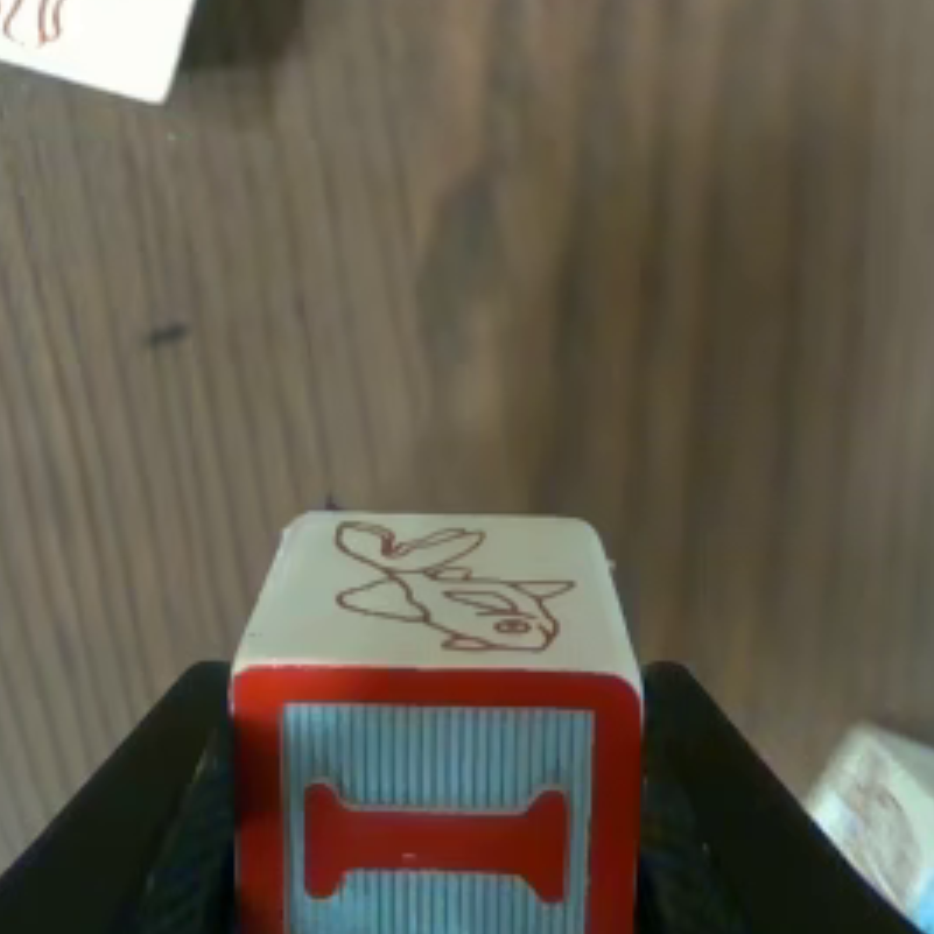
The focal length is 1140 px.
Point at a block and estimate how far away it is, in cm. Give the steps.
Pixel: (435, 676)
Endpoints: (236, 731), (638, 731)
Span in pixels = 638 - 236 = 402 px
Real span ≈ 2.8 cm
Distance from the camera = focal length * real span / span in pixels = 1140 * 2.8 / 402 = 7.9 cm
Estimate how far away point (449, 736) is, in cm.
8.0
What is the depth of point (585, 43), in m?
0.161
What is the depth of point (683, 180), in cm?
17.2
